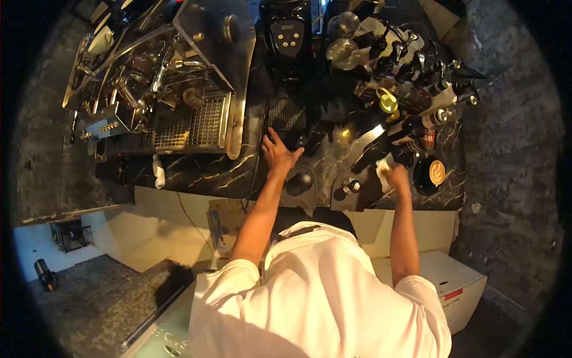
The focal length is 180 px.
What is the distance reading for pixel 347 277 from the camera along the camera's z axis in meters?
0.279

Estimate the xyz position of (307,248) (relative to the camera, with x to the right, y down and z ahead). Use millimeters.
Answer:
(42, 162, 430)

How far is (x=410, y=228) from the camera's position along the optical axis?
1.332ft

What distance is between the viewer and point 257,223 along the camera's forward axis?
44.7 cm

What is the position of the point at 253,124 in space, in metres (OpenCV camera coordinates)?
(-0.138, -0.214, 0.653)

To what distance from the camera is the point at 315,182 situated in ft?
2.097

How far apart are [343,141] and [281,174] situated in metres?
0.278

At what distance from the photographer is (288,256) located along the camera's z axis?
420 mm

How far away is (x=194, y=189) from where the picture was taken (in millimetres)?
675

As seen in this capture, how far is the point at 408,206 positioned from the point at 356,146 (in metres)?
0.294

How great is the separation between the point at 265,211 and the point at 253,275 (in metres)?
0.169

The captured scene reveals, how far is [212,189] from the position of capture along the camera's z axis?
66.5cm

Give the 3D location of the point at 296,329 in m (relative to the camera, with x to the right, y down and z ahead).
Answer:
(0.007, 0.182, 0.173)

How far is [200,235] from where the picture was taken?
1.621 metres

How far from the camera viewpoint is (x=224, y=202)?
5.130 feet

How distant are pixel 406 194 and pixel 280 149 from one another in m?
0.397

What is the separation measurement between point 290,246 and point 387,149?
502 millimetres

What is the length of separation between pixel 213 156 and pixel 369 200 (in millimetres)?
619
